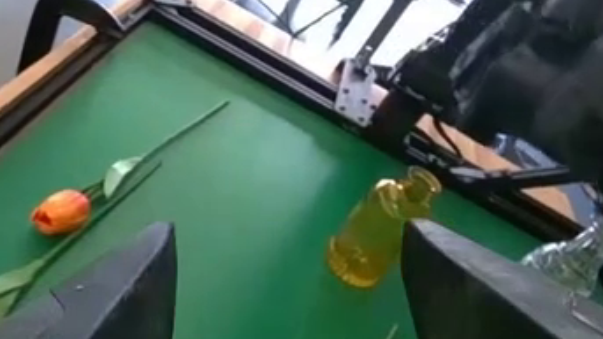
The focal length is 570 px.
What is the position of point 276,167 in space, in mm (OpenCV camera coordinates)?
(-30, -2, 649)

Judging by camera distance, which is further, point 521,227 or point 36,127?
point 521,227

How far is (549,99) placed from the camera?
13.95 inches

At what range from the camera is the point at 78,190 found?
477mm

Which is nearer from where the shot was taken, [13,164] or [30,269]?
[30,269]

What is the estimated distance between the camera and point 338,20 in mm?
3057

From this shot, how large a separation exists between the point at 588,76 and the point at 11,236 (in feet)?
1.312

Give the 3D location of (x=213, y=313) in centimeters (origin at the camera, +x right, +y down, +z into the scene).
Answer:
(-7.2, 11.7, 46.1)

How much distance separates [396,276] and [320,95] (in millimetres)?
298

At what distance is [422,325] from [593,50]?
30.2 centimetres

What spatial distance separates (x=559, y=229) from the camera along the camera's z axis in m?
0.870

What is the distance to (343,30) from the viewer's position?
295.5cm

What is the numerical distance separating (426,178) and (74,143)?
328 millimetres

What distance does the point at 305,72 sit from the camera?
0.817 m

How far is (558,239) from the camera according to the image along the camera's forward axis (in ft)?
2.761

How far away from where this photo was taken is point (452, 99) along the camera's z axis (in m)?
0.732

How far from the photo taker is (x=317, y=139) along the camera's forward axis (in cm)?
73.8

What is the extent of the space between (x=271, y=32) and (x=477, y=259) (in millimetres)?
829

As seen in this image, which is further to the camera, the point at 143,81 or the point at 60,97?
the point at 143,81

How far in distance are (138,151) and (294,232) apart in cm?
17.7

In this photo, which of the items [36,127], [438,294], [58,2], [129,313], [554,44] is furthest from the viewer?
[58,2]

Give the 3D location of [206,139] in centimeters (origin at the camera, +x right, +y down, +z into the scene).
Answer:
(-10.5, -3.3, 61.8)

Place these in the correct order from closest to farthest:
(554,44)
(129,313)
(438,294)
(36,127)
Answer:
(129,313) < (438,294) < (554,44) < (36,127)
